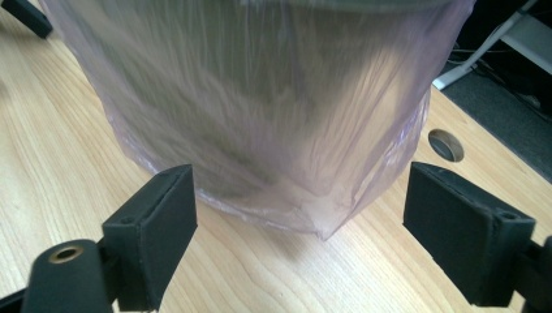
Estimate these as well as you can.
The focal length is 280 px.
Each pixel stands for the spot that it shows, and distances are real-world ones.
distance between point (x=349, y=235) and point (x=57, y=231) - 22.9 cm
front-most of point (x=349, y=235), point (x=57, y=231) - Point (x=57, y=231)
point (x=201, y=298) to point (x=362, y=299) straight line - 12.7 cm
point (x=448, y=74) depth (from camera) - 157.7 cm
